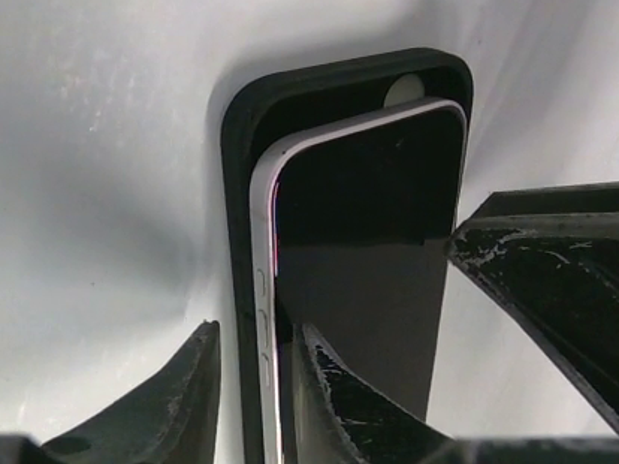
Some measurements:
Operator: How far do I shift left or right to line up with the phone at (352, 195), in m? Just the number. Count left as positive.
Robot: -0.025
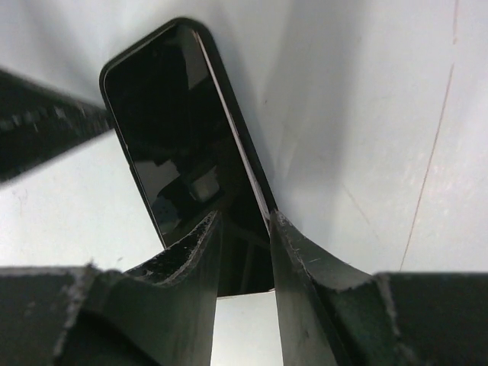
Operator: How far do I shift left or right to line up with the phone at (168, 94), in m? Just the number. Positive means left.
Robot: 0.040
